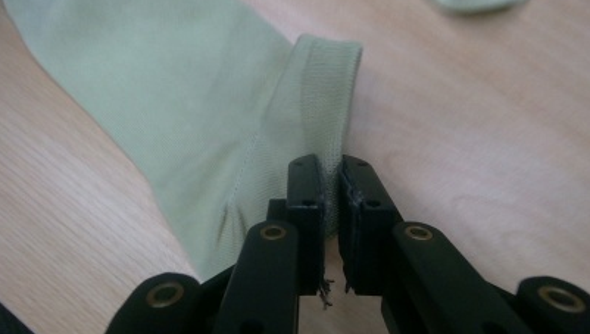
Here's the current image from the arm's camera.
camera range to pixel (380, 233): 3 in
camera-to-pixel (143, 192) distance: 5 in
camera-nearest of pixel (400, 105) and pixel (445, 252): pixel (445, 252)
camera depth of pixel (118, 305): 4 in
